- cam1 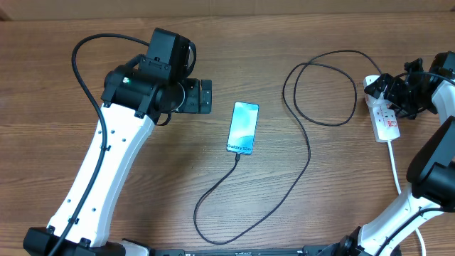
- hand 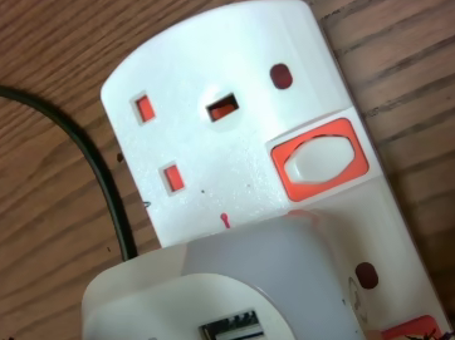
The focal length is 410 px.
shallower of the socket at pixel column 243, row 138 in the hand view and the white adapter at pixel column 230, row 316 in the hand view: the white adapter
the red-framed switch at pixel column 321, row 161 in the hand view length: 2 centimeters
